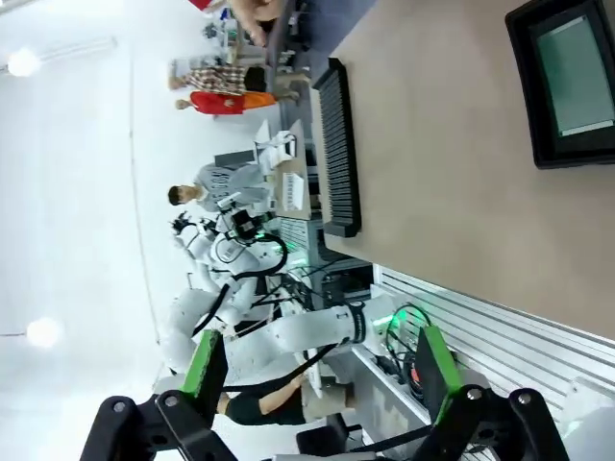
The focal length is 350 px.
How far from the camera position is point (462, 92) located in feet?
1.49

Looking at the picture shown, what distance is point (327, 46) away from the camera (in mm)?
3164

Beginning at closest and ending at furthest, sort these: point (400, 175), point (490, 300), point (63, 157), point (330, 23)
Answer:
point (490, 300), point (400, 175), point (330, 23), point (63, 157)

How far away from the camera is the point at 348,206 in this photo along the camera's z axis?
0.91m

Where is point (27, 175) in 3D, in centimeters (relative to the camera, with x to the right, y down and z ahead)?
(-420.2, -92.9, 387.5)

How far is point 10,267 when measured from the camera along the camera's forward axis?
385.4cm

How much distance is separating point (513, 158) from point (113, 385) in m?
5.54

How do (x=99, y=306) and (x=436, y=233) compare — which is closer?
(x=436, y=233)

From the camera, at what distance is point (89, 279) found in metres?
4.42

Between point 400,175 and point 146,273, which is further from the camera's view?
point 146,273

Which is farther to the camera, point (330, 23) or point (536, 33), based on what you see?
point (330, 23)

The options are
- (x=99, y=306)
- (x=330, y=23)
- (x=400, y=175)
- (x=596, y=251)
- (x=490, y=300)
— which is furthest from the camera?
(x=99, y=306)

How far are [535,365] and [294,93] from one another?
15.021 feet

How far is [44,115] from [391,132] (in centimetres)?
549.1

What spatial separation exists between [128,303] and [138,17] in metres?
4.47

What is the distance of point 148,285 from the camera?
481.9 cm

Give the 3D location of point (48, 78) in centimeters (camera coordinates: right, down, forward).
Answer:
(-400.7, -245.1, 381.7)

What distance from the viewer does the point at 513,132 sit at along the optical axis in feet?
1.23

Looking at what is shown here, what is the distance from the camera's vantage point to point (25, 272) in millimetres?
3976

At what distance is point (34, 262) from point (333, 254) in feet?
15.25

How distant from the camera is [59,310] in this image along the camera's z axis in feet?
13.89

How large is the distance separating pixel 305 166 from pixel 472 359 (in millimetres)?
1489

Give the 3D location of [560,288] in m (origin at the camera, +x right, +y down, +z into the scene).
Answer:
(0.298, 0.061, 0.330)
